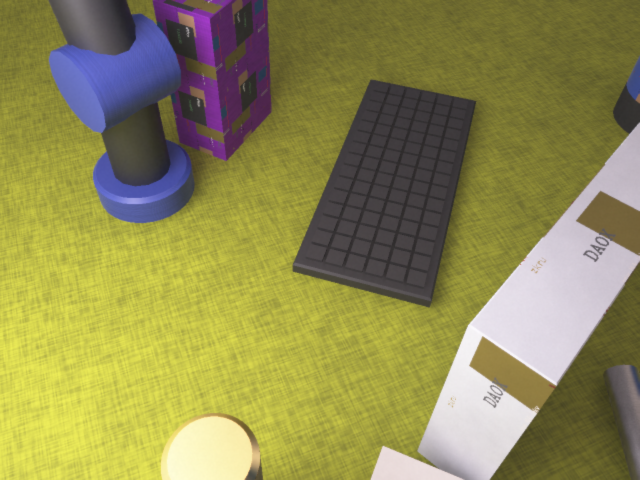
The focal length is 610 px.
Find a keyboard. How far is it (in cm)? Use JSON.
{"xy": [390, 194], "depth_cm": 61.9}
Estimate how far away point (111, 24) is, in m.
0.477
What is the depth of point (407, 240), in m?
0.580
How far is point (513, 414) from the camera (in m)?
0.349
